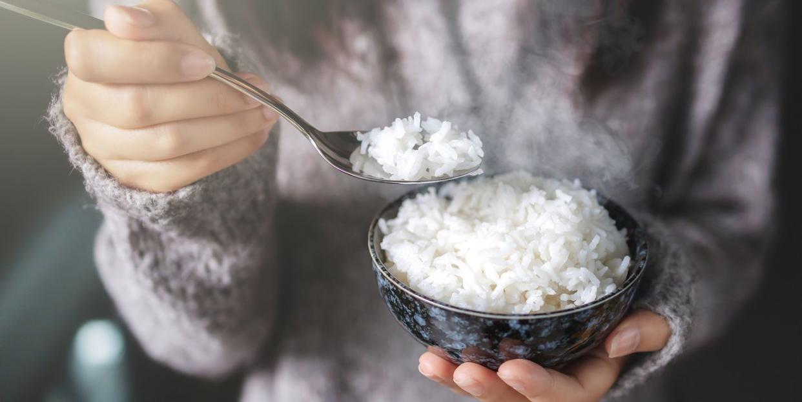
<question>Tell me if the heap of rice near column 506, row 244 is nearer to the camera than 40 cm.</question>
<answer>yes</answer>
<question>Tell me if the ceramic bowl near column 507, row 328 is nearer to the camera than 60 cm.</question>
<answer>yes</answer>
<question>Tell me if the point at column 496, row 297 is nearer to the camera than 20 cm.</question>
<answer>no</answer>
<question>Tell me if the point at column 677, row 39 is nearer to the camera than 66 cm.</question>
<answer>yes</answer>
<question>Tell me if the point at column 686, row 181 is nearer to the camera than 20 cm.</question>
<answer>no</answer>
<question>Tell me if the point at column 604, row 33 is nearer to the camera than 20 cm.</question>
<answer>no</answer>
<question>Not the pixel distance, the real one: how far is the ceramic bowl near column 507, row 328 from the heap of rice near column 506, row 244? A rough figure will do.</question>
<answer>4 cm</answer>
